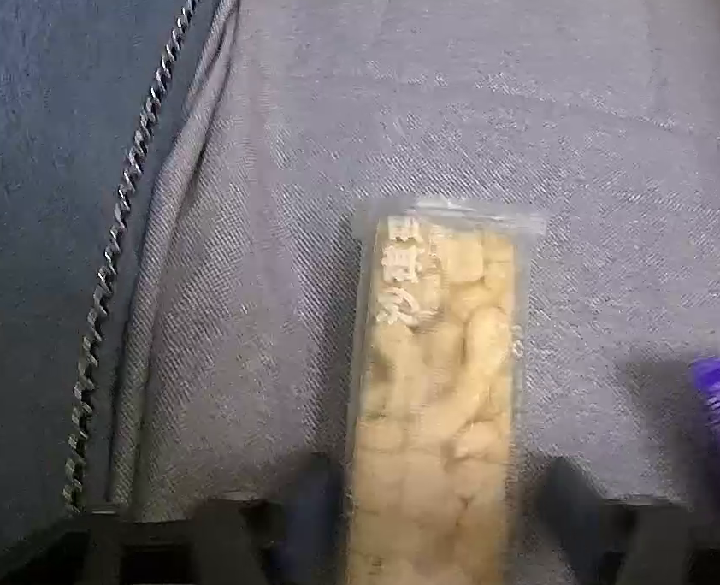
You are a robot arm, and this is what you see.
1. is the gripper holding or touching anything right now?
its dark jaws are open on either side of a clear package of pale yellow food, but it doesn't look like they're gripping it yet.
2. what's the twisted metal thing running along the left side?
it looks like a silver metal chain.
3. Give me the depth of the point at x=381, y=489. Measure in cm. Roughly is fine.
Around 13 cm.
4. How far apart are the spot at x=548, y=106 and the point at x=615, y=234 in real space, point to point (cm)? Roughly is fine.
Around 6 cm.
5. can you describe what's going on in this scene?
a clear plastic package of lumpy, pale yellow food with white characters printed on it is lying on grey fabric, with dark gripper jaws on either side of it. a silver chain runs down the left near a darker bluish area, and a bit of something purple pokes in at the right edge.
